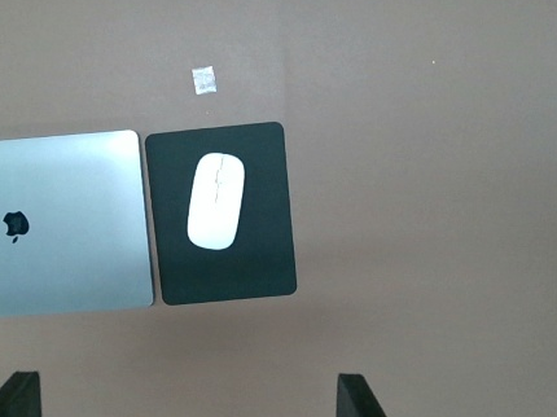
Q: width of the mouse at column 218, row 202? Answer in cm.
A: about 6.0 centimeters
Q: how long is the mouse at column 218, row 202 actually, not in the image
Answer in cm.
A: about 11.3 centimeters
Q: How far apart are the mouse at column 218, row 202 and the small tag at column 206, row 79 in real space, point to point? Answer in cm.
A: about 14.2 centimeters
